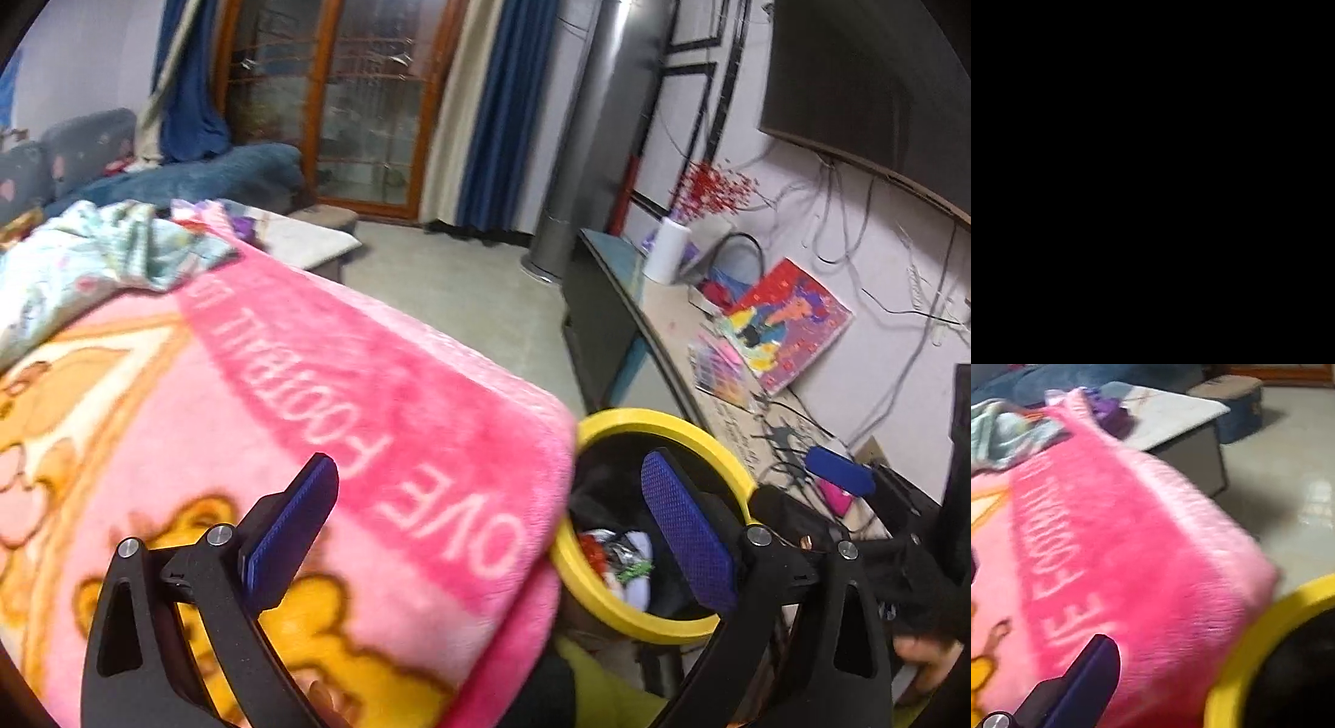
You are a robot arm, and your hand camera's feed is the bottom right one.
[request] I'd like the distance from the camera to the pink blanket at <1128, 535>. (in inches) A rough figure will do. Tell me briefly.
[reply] It's roughly 14 inches from the lens.
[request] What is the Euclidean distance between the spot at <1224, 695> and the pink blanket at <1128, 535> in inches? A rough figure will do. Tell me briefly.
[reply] 7 inches or so.
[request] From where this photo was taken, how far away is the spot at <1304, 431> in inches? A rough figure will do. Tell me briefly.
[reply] It's about 65 inches away.
